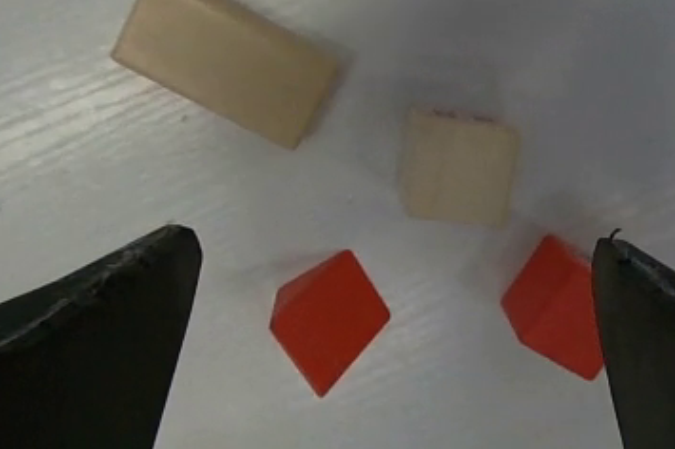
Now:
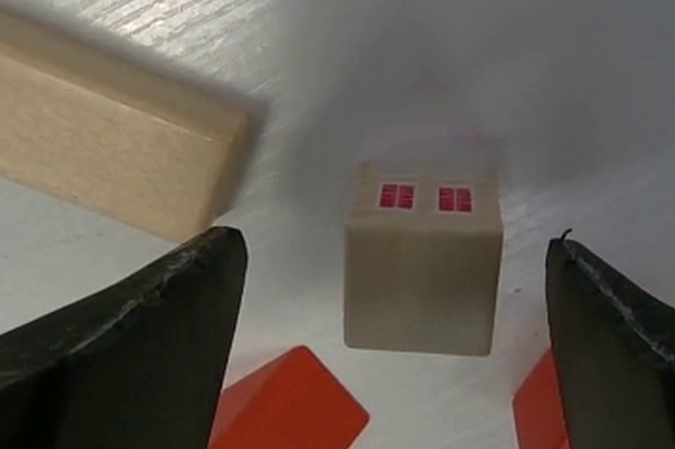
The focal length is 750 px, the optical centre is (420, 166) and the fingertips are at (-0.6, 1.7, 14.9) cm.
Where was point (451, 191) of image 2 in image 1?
[481, 116]
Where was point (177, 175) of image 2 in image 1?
[292, 95]
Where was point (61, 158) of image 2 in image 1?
[211, 75]
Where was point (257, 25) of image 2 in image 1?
out of view
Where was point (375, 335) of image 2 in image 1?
[425, 209]
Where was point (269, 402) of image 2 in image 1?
[323, 288]
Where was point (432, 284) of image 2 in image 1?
[467, 174]
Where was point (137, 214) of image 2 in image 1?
[258, 124]
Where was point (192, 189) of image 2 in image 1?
[301, 106]
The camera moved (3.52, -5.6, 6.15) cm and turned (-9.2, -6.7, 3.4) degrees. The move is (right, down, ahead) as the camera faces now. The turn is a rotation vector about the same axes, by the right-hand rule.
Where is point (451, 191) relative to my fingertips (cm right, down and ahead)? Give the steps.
Same point in image 1: (481, 116)
Lens distortion: small
Without the rotation = (481, 116) rotated by (9.2, 6.7, -3.4) degrees = (566, -16)
Disparity in y = -16 − 191 = -207 px
Pixels from centre = -16 − 166 = -182 px
Depth = (focal length × move down − pixels from centre × move ahead) / disparity = (750 × (-5.6) − (-182) × 6.15) / (-207) = (-4200 − (-1119.3)) / (-207) = -3080.7 / (-207) = 14.9 cm
Right of the camera = (x − centre x) × depth / focal length = (451 − 420) × 14.9 / 750 = 0.6 cm
Down from the camera = (y − centre y) × depth / focal length = (191 − 166) × 14.9 / 750 = 0.5 cm
Offset = (right, down, depth) − fingertips = (0.6, 0.5, 14.9) − (-0.6, 1.7, 14.9) = (1.2, -1.2, 0.0) cm
Would the fingertips close on that exact spot? maybe
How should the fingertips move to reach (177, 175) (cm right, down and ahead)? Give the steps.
Same point in image 1: (292, 95)
Lens distortion: small
Without the rotation = (292, 95) rotated by (9.2, 6.7, -3.4) degrees = (371, -22)
Disparity in y = -22 − 175 = -197 px
Pixels from centre = -22 − 166 = -188 px
Depth = (focal length × move down − pixels from centre × move ahead) / disparity = (750 × (-5.6) − (-188) × 6.15) / (-197) = (-4200 − (-1156.2)) / (-197) = -3043.8 / (-197) = 15.5 cm
Right of the camera = (x − centre x) × depth / focal length = (177 − 420) × 15.5 / 750 = -5.0 cm
Down from the camera = (y − centre y) × depth / focal length = (175 − 166) × 15.5 / 750 = 0.2 cm
Offset = (right, down, depth) − fingertips = (-5.0, 0.2, 15.5) − (-0.6, 1.7, 14.9) = (-4.4, -1.5, 0.6) cm
Would the fingertips close on that exact spot? maybe
